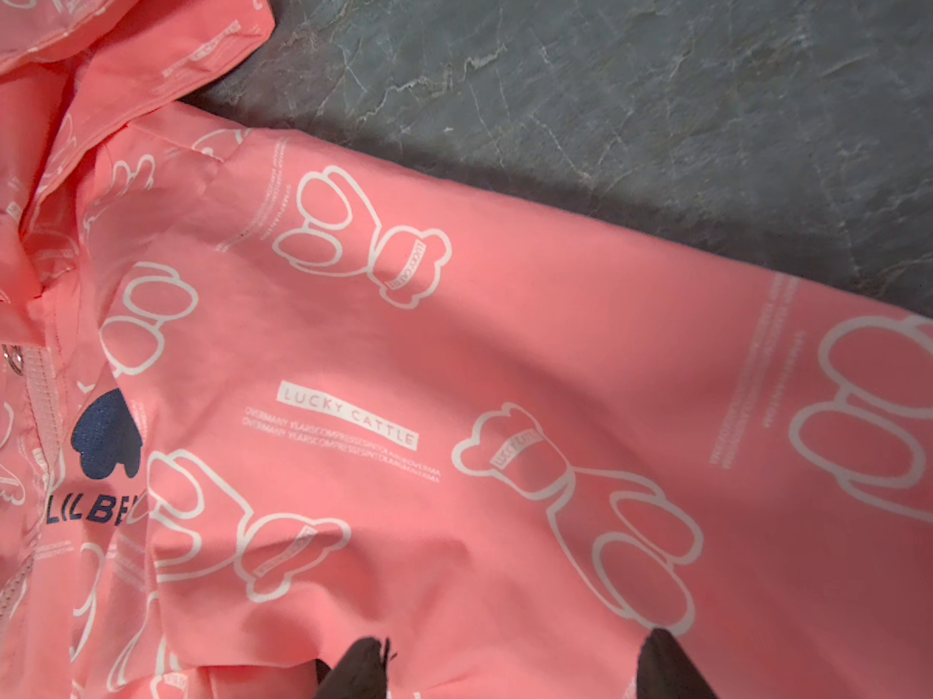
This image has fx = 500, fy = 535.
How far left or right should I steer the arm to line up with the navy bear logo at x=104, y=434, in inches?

7in to the left, more or less.

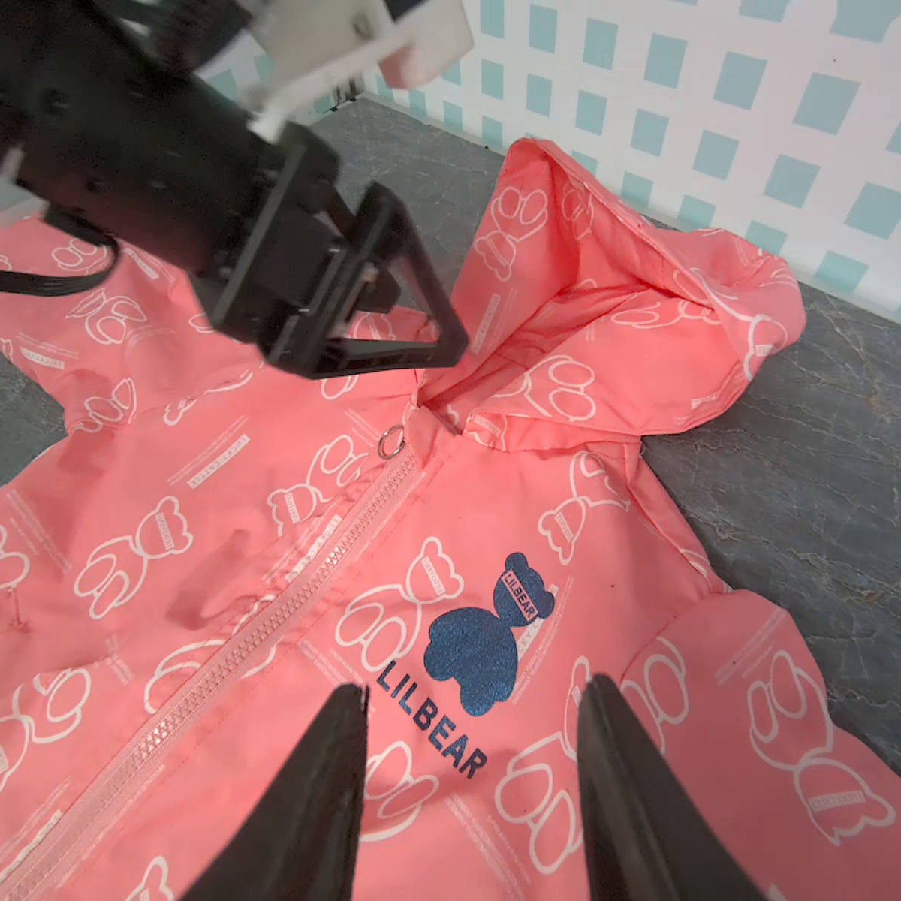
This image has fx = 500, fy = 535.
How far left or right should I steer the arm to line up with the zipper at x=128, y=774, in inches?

6in to the left, more or less.

